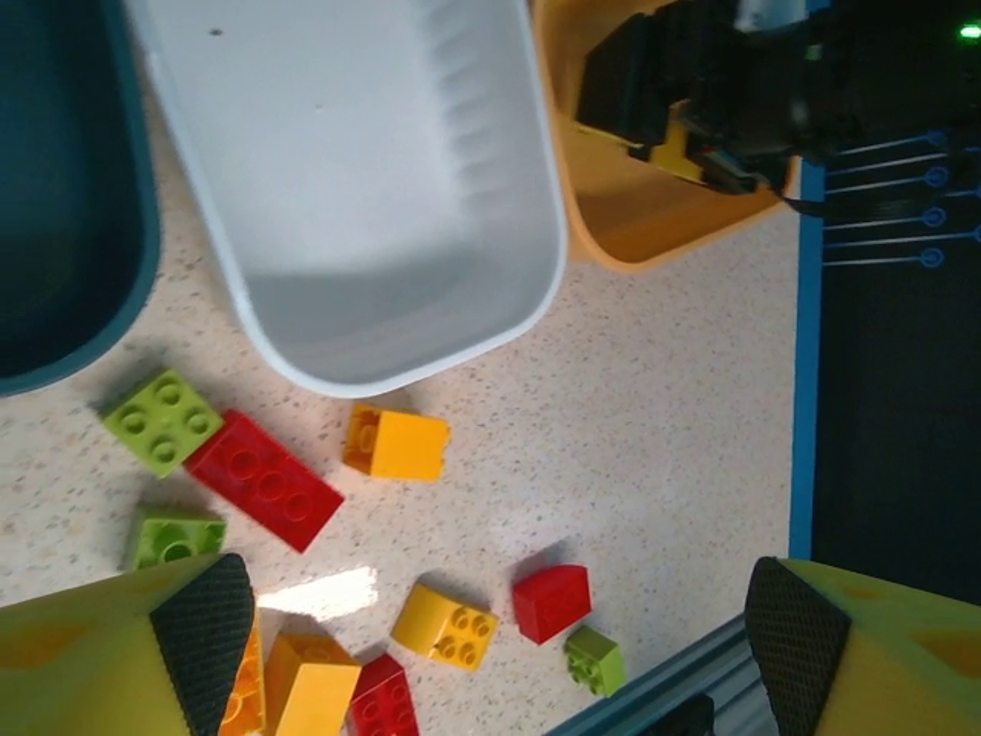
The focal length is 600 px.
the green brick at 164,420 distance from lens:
9.2 in
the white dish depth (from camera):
11.5 in
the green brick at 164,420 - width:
1.2 in
